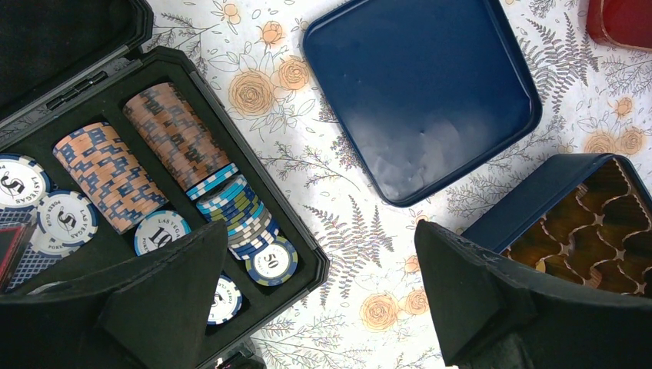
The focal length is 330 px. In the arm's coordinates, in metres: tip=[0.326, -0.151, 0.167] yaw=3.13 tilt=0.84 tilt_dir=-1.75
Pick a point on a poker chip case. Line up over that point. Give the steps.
Poker chip case: pixel (73, 74)
Where the gripper would land: (295, 201)
Gap right in the picture ≈ -0.152 m
Gap up in the picture ≈ 0.091 m
Picture right, in the arm's axes = (cos(yaw), sin(yaw)) = (cos(3.13), sin(3.13)) = (-1.000, 0.012)
Picture up, in the arm's axes = (-sin(yaw), cos(yaw)) = (-0.012, -1.000)
Move = gap right × picture right + gap up × picture up = -0.152 × (-1.000, 0.012) + 0.091 × (-0.012, -1.000) = (0.151, -0.093) m
Goal = tip + move = (0.326, -0.151) + (0.151, -0.093) = (0.477, -0.244) m
Length of the move = √(0.151² + (-0.093)²) = 0.177 m
Lined up already (within 0.02 m)? 0.177 ≥ 0.02, so no
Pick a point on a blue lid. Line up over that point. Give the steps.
Blue lid: pixel (417, 61)
Where the gripper would land: (295, 201)
Gap right in the picture ≈ 0.115 m
Gap up in the picture ≈ 0.129 m
Picture right, in the arm's axes = (cos(yaw), sin(yaw)) = (cos(3.13), sin(3.13)) = (-1.000, 0.012)
Picture up, in the arm's axes = (-sin(yaw), cos(yaw)) = (-0.012, -1.000)
Move = gap right × picture right + gap up × picture up = 0.115 × (-1.000, 0.012) + 0.129 × (-0.012, -1.000) = (-0.117, -0.128) m
Goal = tip + move = (0.326, -0.151) + (-0.117, -0.128) = (0.209, -0.279) m
Length of the move = √((-0.117)² + (-0.128)²) = 0.173 m
Lined up already (within 0.02 m)? 0.173 ≥ 0.02, so no
